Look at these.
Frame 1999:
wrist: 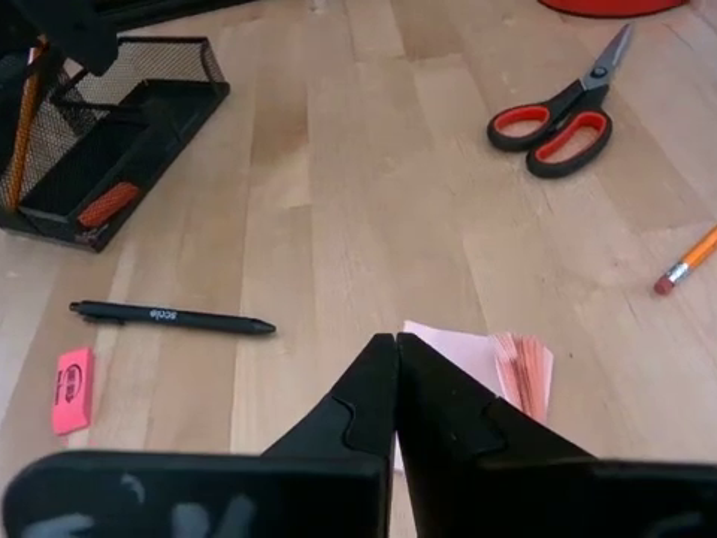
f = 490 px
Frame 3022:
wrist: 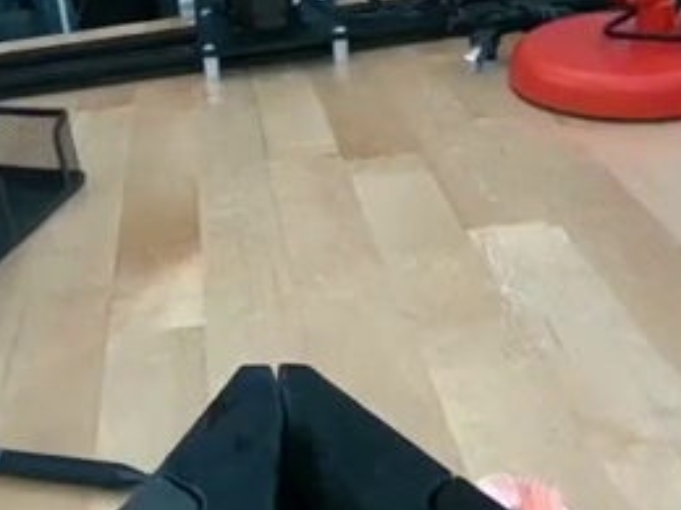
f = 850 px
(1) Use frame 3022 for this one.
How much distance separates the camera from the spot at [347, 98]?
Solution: 0.637 m
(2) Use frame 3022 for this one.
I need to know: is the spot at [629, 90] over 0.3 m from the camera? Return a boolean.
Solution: true
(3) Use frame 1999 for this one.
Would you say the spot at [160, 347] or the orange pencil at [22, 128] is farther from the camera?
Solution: the orange pencil at [22, 128]
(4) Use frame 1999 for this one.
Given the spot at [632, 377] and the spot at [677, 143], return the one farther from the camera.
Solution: the spot at [677, 143]
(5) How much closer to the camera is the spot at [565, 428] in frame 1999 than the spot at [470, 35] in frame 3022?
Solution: 0.495 m
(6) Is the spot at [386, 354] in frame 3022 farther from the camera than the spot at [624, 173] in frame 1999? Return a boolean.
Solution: true
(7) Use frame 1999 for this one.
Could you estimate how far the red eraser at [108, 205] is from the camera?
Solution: 0.345 m
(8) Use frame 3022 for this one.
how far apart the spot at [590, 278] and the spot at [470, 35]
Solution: 0.348 m
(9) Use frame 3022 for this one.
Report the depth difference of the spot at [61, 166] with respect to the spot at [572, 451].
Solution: 0.189 m
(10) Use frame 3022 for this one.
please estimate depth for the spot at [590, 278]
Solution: 0.428 m
